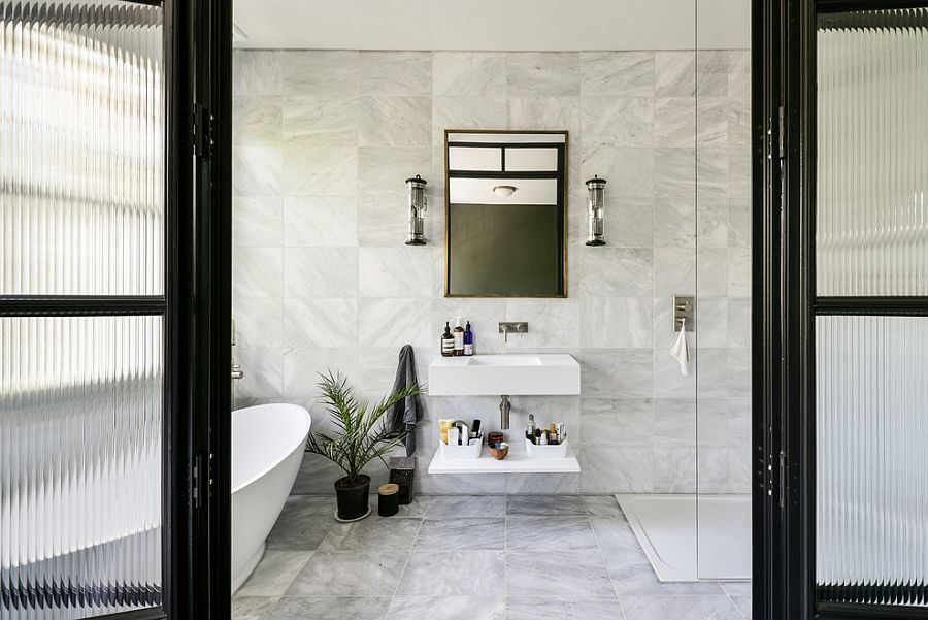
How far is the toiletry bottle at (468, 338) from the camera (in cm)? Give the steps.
Edge pixels: (468, 321), (468, 356)
Physical size ≈ 18.8 cm
Apparent size = 356 - 321 = 35 px
Focal length ≈ 440 px
Depth = focal length · physical size / apparent size = 440 · 18.8 / 35 = 236.3 cm
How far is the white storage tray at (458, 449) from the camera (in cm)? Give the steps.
Edge pixels: (438, 449), (482, 448)
Physical size ≈ 21.7 cm
Apparent size = √((482 - 438)² + (449 - 448)²) = 44 px
Depth = focal length · physical size / apparent size = 440 · 21.7 / 44 = 217.0 cm
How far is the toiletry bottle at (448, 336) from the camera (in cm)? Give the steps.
Edge pixels: (447, 321), (447, 356)
Physical size ≈ 19.0 cm
Apparent size = 356 - 321 = 35 px
Depth = focal length · physical size / apparent size = 440 · 19.0 / 35 = 238.9 cm
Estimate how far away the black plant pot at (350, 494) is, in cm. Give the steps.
Edge pixels: (352, 475), (352, 520)
Physical size ≈ 22.2 cm
Apparent size = 520 - 475 = 45 px
Depth = focal length · physical size / apparent size = 440 · 22.2 / 45 = 217.1 cm
